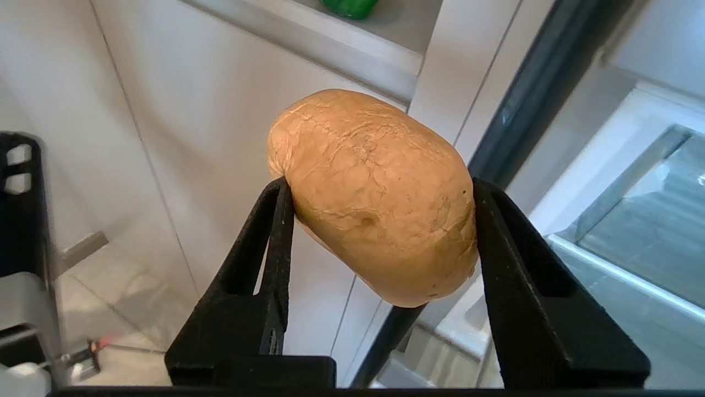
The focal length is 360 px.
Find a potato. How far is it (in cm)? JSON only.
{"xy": [375, 172], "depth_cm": 10.2}
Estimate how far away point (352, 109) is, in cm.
11.9
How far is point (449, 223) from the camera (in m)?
0.10
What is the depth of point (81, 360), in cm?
104.5
